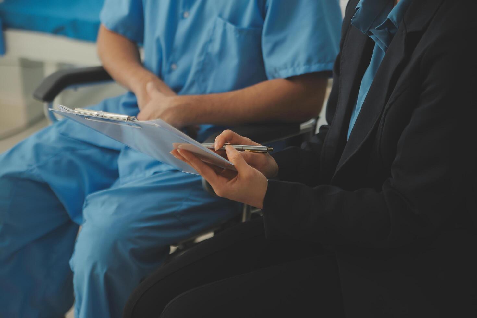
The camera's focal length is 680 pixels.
Query: Can the hand, opened 3 cm, get around the black wheelchair armrest at (271, 131)? Answer yes or no.
Result: No
Query: How wide does the hand have to open to take the silver pen?
Result: 1 cm
Query: Give an estimate of the overall length of the clipboard metal clip.
Result: 11 cm
Query: The black wheelchair armrest at (271, 131) and the clipboard: which one is nearer to the camera?
Result: The clipboard
Query: What's the physical length of the silver pen?
Result: 13 cm
Query: Find the distance between the blazer lapel at (346, 95) and the camera.
Result: 133 cm
Query: Distance between the black wheelchair armrest at (271, 131) and the clipboard metal clip at (104, 115) please
Result: 44 cm
